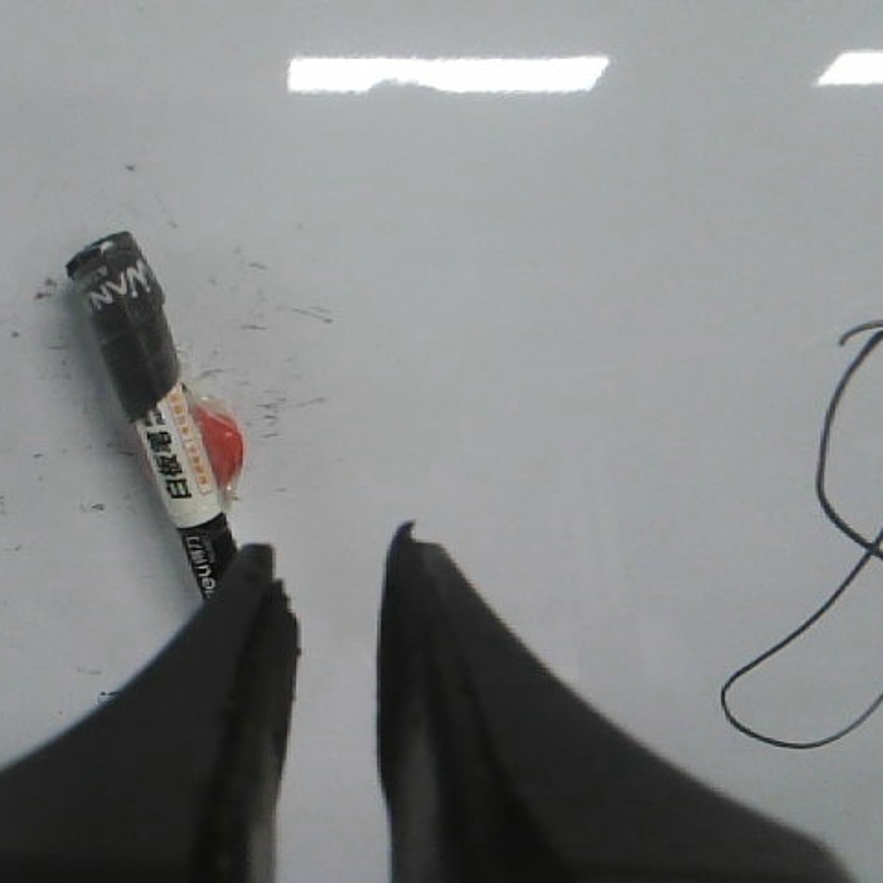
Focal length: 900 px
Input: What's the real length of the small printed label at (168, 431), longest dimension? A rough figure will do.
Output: 0.04 m
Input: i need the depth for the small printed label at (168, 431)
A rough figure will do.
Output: 0.25 m
